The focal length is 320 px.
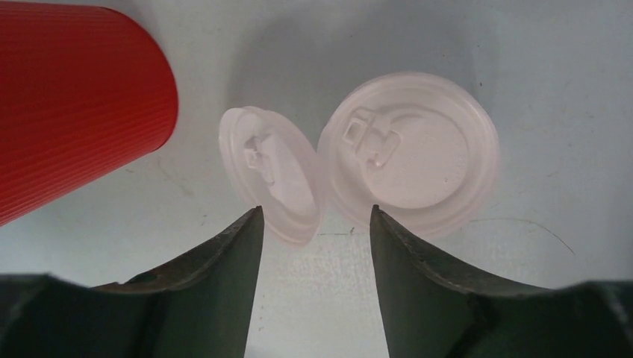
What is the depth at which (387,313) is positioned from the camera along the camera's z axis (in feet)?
0.39

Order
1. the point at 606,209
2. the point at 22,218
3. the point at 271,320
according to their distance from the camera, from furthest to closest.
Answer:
the point at 22,218 → the point at 271,320 → the point at 606,209

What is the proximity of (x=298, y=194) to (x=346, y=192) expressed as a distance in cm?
3.3

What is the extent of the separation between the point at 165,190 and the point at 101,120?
10.6 centimetres

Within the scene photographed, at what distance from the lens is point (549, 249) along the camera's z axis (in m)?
0.20

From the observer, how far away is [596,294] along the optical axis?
0.112ft

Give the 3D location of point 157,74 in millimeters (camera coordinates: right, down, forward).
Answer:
(-105, -68, 208)

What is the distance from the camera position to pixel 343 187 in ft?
0.61

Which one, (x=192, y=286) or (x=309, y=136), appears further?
(x=309, y=136)

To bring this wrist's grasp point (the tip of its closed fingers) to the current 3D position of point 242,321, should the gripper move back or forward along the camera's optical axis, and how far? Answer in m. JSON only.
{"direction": "back", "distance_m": 0.037}

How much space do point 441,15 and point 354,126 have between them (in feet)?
0.24

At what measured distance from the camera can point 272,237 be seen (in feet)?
0.85

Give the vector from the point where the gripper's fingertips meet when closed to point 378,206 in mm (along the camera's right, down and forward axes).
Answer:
(36, -1, 42)

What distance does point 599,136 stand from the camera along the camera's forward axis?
0.17m

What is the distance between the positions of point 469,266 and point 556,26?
0.14 m

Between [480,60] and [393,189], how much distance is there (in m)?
0.08

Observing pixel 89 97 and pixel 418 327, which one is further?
pixel 89 97

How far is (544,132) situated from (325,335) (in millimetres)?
236

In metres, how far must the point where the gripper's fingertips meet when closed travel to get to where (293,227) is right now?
0.07

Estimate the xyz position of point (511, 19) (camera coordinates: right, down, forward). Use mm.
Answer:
(96, -80, 159)

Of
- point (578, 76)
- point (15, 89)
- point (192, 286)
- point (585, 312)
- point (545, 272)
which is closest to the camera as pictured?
point (585, 312)

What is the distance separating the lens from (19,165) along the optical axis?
13.9 cm

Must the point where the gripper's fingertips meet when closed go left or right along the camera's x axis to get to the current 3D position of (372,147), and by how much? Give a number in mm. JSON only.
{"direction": "right", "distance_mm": 31}

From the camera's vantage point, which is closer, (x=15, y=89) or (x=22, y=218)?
(x=15, y=89)

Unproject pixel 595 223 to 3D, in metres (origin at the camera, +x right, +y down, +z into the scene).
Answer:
(0.163, 0.026, 0.188)

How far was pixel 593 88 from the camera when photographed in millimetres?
161

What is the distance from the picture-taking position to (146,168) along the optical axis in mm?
264
